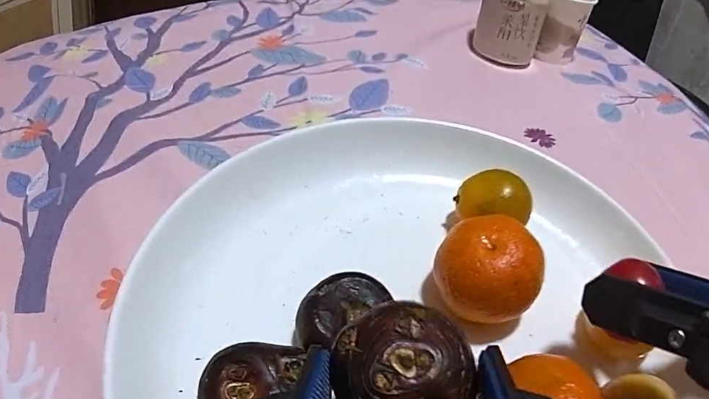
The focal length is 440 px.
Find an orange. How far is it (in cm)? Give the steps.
Position in the image: (487, 264)
Endpoints: (433, 269), (544, 269)
Size in the image = 544 − 433 = 111 px
Real size ≈ 4.6 cm
Distance = focal length × real size ÷ size in the image = 440 × 4.6 ÷ 111 = 18.2 cm
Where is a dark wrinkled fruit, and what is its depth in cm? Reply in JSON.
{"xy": [403, 374], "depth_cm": 10.7}
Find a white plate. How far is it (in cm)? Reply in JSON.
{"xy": [315, 202], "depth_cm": 22.2}
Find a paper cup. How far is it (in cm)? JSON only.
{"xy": [571, 4], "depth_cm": 37.8}
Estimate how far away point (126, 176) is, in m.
0.228
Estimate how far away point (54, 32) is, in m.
0.767
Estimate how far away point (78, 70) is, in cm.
31.0
